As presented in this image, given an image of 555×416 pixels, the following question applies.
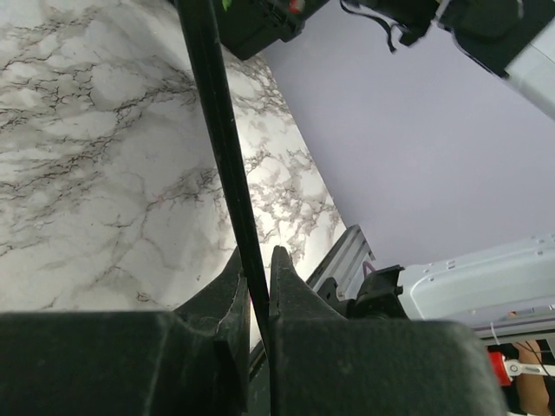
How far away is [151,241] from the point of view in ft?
1.091

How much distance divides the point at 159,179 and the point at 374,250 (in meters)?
0.536

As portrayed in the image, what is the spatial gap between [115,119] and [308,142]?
452 mm

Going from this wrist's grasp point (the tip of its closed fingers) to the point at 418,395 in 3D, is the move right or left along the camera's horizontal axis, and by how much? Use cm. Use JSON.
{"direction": "right", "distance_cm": 1.9}

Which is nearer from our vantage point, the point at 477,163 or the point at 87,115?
the point at 87,115

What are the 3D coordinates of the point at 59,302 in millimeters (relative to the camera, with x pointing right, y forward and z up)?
(-165, 251, -67)

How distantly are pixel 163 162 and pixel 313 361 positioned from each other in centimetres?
37.7

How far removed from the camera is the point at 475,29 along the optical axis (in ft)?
0.904

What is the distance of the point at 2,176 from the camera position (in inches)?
9.78

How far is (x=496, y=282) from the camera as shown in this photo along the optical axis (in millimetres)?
365

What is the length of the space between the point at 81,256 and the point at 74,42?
0.220 meters

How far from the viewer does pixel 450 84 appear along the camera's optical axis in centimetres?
59.1

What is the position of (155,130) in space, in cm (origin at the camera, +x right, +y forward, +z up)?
(-14.1, 38.5, 9.3)

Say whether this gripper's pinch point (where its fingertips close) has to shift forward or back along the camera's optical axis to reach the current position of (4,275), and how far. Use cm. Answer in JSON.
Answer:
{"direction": "forward", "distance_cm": 8.1}

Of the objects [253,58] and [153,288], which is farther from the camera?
[253,58]

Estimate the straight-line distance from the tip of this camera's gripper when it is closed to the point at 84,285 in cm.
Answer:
19.6

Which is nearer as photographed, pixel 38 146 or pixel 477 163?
pixel 38 146

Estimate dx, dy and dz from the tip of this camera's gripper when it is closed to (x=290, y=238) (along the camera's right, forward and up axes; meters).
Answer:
(0.024, 0.389, -0.023)

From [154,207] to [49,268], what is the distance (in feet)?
0.378

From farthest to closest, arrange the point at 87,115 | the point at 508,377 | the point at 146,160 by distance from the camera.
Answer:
the point at 508,377 → the point at 146,160 → the point at 87,115

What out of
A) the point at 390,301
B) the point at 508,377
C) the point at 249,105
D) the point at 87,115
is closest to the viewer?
the point at 87,115

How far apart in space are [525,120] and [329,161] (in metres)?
0.351

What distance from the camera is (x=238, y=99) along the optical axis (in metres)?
0.554

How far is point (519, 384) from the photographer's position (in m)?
1.204

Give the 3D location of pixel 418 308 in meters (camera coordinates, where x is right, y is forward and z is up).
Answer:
(0.165, 0.401, -0.114)

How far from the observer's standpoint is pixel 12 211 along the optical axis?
0.809 ft

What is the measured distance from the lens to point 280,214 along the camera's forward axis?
1.758 ft
